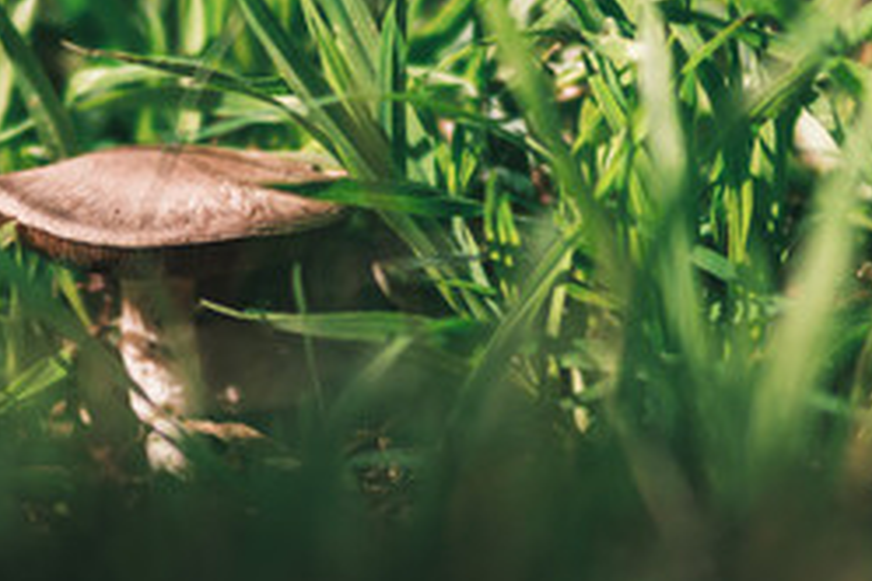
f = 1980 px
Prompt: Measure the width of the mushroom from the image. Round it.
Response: 5cm

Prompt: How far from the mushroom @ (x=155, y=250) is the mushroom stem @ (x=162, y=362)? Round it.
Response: Around 4cm, point to point.

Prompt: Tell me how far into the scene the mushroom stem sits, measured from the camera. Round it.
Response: Around 33cm.

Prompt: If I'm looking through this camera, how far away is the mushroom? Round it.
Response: About 30cm.

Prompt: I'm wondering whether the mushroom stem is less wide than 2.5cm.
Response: Yes.

